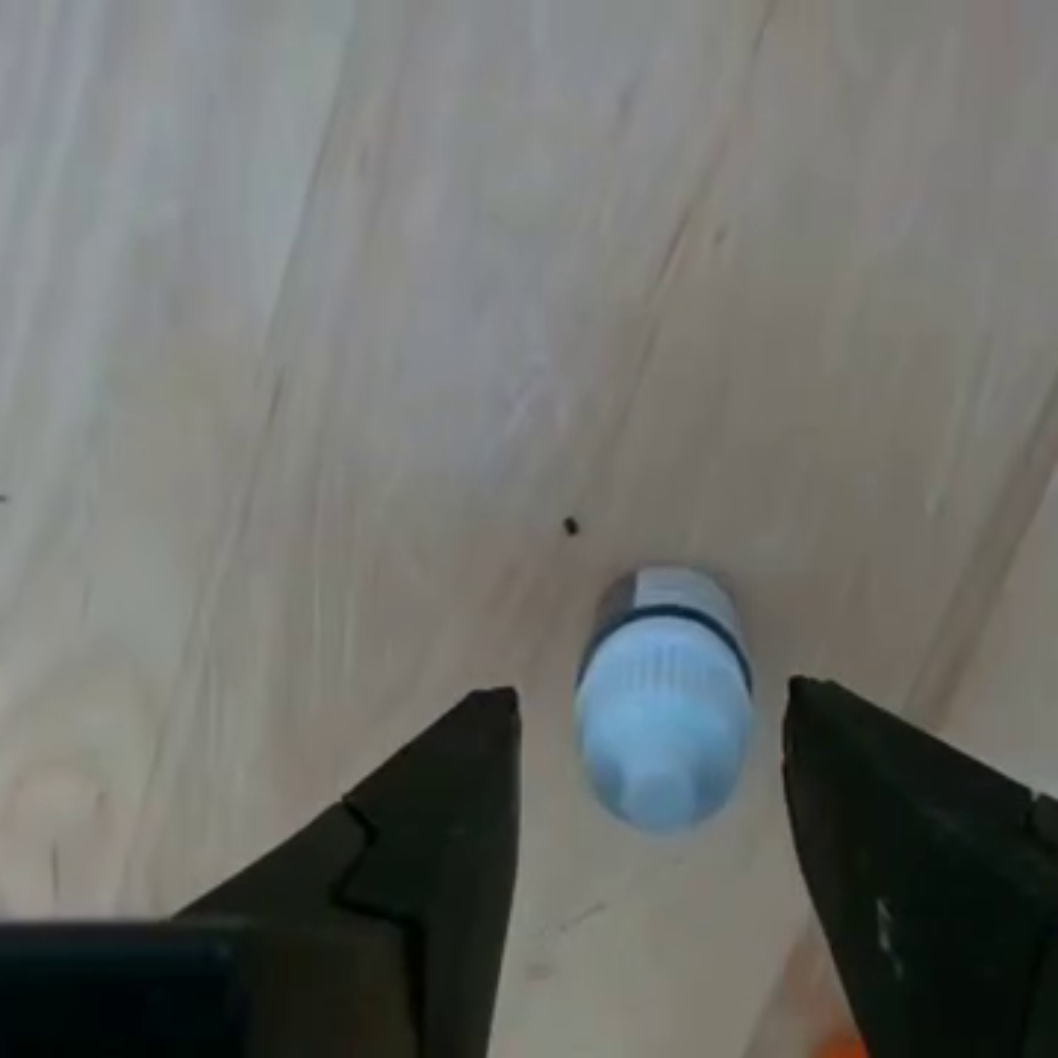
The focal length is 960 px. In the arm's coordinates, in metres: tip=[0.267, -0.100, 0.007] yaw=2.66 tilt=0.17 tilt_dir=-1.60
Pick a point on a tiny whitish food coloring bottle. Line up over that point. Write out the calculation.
Tiny whitish food coloring bottle: pixel (658, 655)
Going straight down, the gripper lands at: (644, 707)
Gap right in the picture: about 0.001 m
Gap up in the picture: about 0.009 m
Picture right, in the arm's axes = (cos(yaw), sin(yaw)) = (cos(2.66), sin(2.66)) = (-0.886, 0.463)
Picture up, in the arm's axes = (-sin(yaw), cos(yaw)) = (-0.463, -0.886)
Move = gap right * picture right + gap up * picture up = 0.001 * (-0.886, 0.463) + 0.009 * (-0.463, -0.886) = (-0.005, -0.008) m
New position = tip + move = (0.267, -0.100) + (-0.005, -0.008) = (0.262, -0.108) m
Distance to move = sqrt((-0.005)^2 + (-0.008)^2) = 0.009 m
Already lined up (within 0.02 m)? 0.009 < 0.02, so yes
